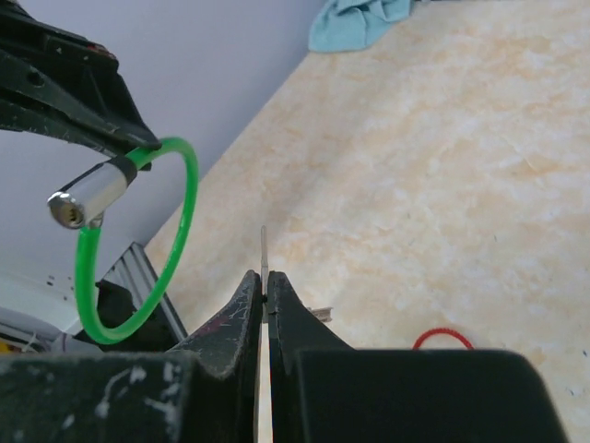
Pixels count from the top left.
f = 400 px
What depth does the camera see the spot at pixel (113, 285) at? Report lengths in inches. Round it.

23

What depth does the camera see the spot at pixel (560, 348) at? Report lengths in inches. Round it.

14

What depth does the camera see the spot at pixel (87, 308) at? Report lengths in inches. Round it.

10

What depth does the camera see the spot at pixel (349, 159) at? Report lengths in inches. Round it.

24

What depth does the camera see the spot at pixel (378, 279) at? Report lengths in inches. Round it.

19

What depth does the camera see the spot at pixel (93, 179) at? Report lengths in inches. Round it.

8

